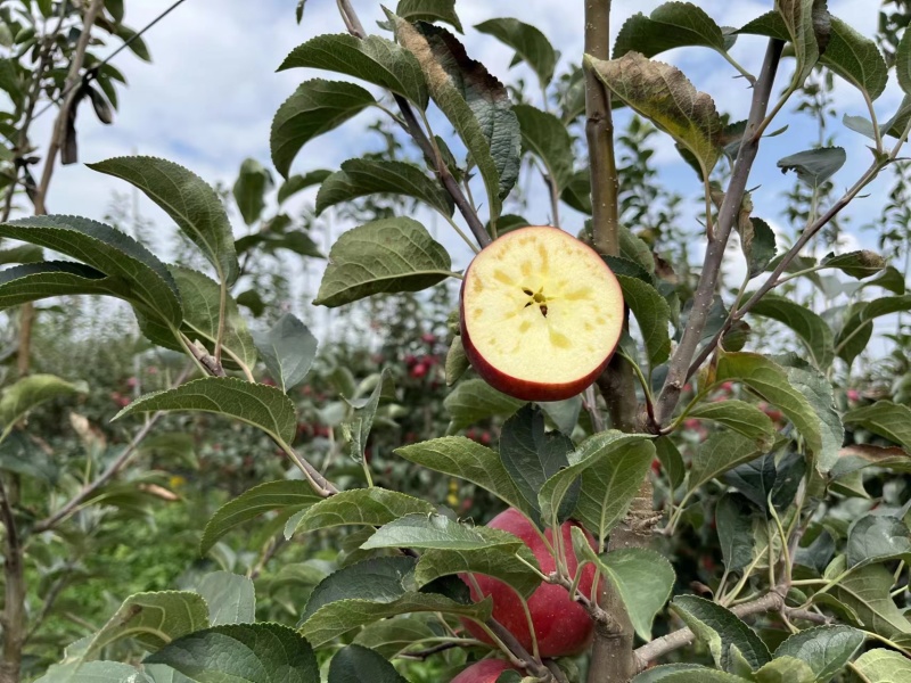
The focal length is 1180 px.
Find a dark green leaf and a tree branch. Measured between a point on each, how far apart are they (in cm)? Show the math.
Dark green leaf: at (469, 106), depth: about 57.0 cm
Tree branch: at (720, 237), depth: about 56.0 cm
Offset in the image plane: about 13.5 cm
Depth offset = 57.0 - 56.0 = 1.0 cm
Distance = sqrt(offset in the image plane^2 + depth offset^2) = sqrt(13.5^2 + 1.0^2) = 13.5 cm
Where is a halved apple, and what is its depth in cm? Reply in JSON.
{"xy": [540, 314], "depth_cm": 54.9}
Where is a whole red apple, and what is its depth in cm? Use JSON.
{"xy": [544, 600], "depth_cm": 56.9}
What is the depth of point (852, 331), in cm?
75.2
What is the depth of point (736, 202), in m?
0.568
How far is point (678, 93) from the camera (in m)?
0.546
